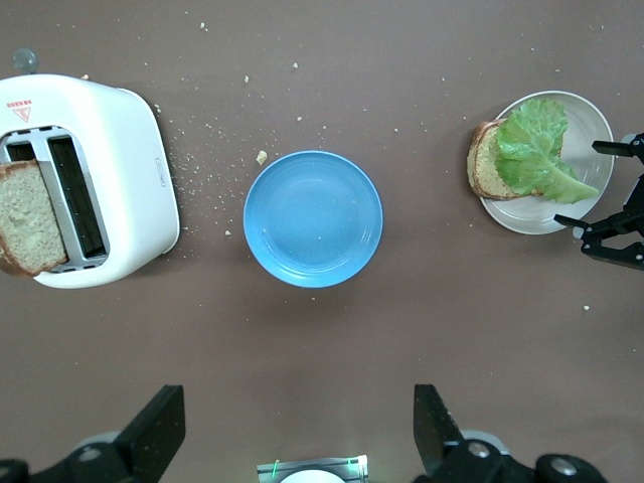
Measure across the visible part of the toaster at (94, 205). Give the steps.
Real size ≈ 21.3 cm
Edge pixels: (61, 75), (114, 280)
Size in pixels = √((114 − 61)² + (280 − 75)²) = 212 px
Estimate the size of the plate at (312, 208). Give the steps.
Real size ≈ 19.8 cm
Edge pixels: (244, 219), (382, 219)
Size in pixels = 382 − 244 = 138 px
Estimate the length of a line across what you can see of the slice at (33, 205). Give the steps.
Real size ≈ 11.8 cm
Edge pixels: (33, 160), (33, 276)
Size in pixels = 276 − 160 = 116 px
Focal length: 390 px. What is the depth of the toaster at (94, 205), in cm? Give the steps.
Distance from the camera = focal length × real size ÷ size in pixels = 390 × 21.3 ÷ 212 = 39.2 cm
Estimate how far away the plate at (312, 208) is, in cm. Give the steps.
Distance from the camera = focal length × real size ÷ size in pixels = 390 × 19.8 ÷ 138 = 56.0 cm
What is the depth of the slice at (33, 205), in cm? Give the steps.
Distance from the camera = focal length × real size ÷ size in pixels = 390 × 11.8 ÷ 116 = 39.7 cm
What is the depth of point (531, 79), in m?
0.539
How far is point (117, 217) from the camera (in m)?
0.411
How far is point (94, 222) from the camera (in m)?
0.422
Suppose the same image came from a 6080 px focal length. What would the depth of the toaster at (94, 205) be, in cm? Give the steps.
Distance from the camera = focal length × real size ÷ size in pixels = 6080 × 21.3 ÷ 212 = 610.9 cm
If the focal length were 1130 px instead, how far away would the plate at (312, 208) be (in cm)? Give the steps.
Distance from the camera = focal length × real size ÷ size in pixels = 1130 × 19.8 ÷ 138 = 162.1 cm
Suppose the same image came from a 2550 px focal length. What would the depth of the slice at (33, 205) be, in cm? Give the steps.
Distance from the camera = focal length × real size ÷ size in pixels = 2550 × 11.8 ÷ 116 = 259.4 cm
